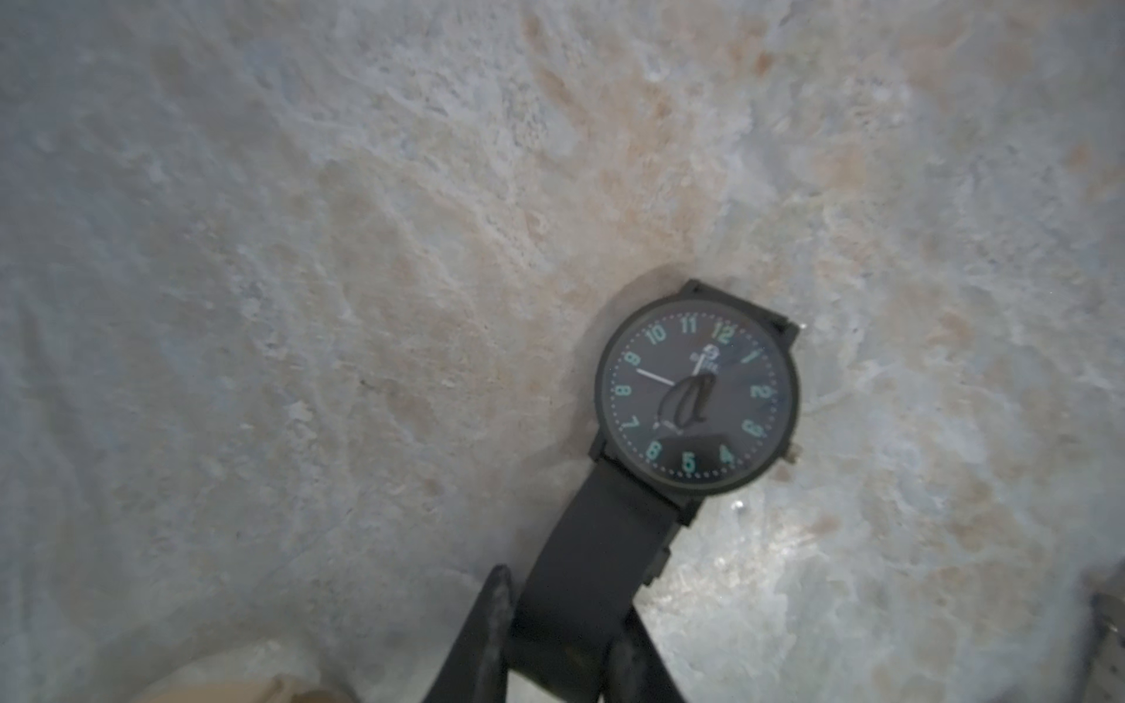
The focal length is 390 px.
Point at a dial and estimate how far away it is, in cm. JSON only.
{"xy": [697, 374], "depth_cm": 8.0}
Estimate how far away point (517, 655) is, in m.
0.08
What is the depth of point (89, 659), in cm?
9.5
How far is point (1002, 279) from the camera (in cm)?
9.9
